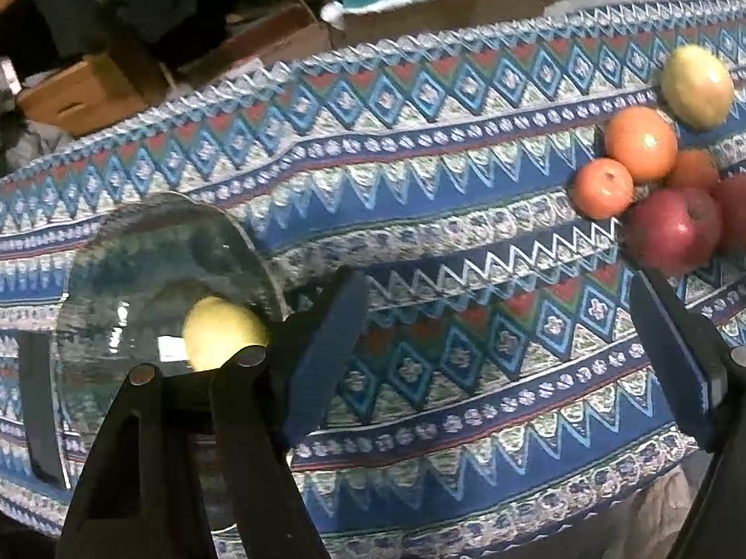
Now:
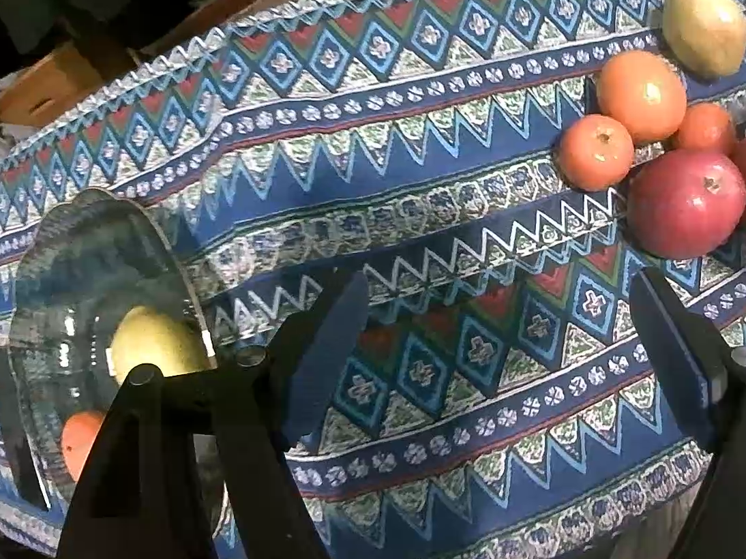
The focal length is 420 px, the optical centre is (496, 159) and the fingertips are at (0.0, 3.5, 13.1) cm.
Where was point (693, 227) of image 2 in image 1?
[680, 250]
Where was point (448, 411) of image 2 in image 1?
[480, 389]
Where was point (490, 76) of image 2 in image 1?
[518, 123]
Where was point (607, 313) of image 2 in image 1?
[609, 318]
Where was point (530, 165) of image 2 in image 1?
[549, 197]
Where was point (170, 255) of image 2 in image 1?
[252, 253]
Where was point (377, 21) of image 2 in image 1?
[426, 71]
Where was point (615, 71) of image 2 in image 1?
[620, 123]
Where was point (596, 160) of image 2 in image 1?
[603, 194]
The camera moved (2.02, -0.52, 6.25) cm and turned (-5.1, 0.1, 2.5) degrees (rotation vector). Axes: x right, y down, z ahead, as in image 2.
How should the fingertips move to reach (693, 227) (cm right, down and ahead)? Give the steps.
Match in image 1: (680, 250)
Lens distortion: noticeable, but triangulation still works here
Without the rotation = (680, 250) rotated by (5.1, -0.1, -2.5) degrees = (679, 204)
Shift in y = 204 - 227 = -23 px
Pixels from centre = 204 - 159 = 45 px
Depth = (focal length * move down - pixels from centre * move ahead) / shift = (420 * (-0.52) - 45 * 6.25) / (-23) = (-218.4 - 281.25) / (-23) = -499.65 / (-23) = 21.7 cm
Right of the camera: about 11.2 cm
Down from the camera: about 3.8 cm
From the fingertips = (right, down, depth) - fingertips = (11.2, 3.8, 21.7) - (0.0, 3.5, 13.1) = (11.2, 0.3, 8.6) cm
Between the fingers? no
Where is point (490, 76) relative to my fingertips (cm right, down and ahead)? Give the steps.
Match in image 1: (518, 123)
Lens distortion: small
Without the rotation = (518, 123) rotated by (5.1, -0.1, -2.5) degrees = (515, 84)
Shift in x = 515 - 490 = 25 px
Pixels from centre = 515 - 496 = 19 px
Depth = (focal length * move right - pixels from centre * move ahead) / shift = (420 * 2.02 - 19 * 6.25) / 25 = (848.4 - 118.75) / 25 = 729.65 / 25 = 29.2 cm
Right of the camera = (x - centre x) * depth / focal length = (490 - 496) * 29.2 / 420 = -0.4 cm
Down from the camera = (y - centre y) * depth / focal length = (76 - 159) * 29.2 / 420 = -5.8 cm
From the fingertips = (right, down, depth) - fingertips = (-0.4, -5.8, 29.2) - (0.0, 3.5, 13.1) = (-0.4, -9.3, 16.1) cm
Between the fingers? no
